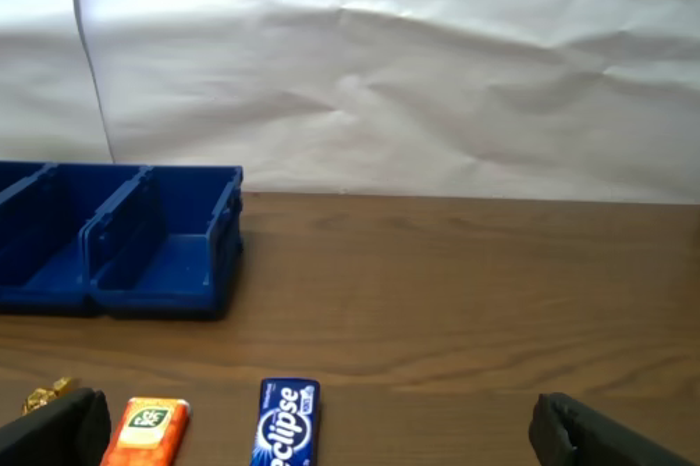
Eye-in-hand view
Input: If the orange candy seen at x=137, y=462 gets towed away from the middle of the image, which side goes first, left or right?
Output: left
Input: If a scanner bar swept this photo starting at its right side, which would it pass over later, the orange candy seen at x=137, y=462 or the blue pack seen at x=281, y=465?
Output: the orange candy
